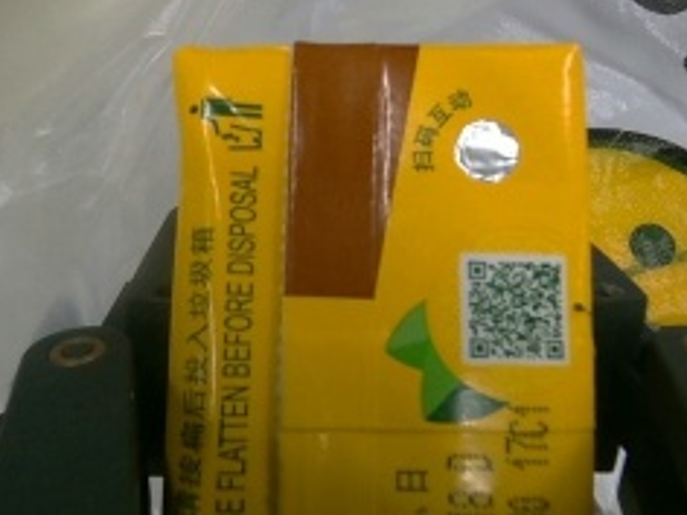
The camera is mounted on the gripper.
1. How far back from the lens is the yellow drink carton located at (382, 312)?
Roughly 73 millimetres from the viewpoint.
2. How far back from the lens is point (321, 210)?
Roughly 75 millimetres from the viewpoint.
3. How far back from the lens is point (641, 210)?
Roughly 171 millimetres from the viewpoint.
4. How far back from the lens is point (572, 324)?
Roughly 74 millimetres from the viewpoint.
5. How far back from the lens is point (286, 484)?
Roughly 72 millimetres from the viewpoint.
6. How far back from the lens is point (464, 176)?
Roughly 75 millimetres from the viewpoint.
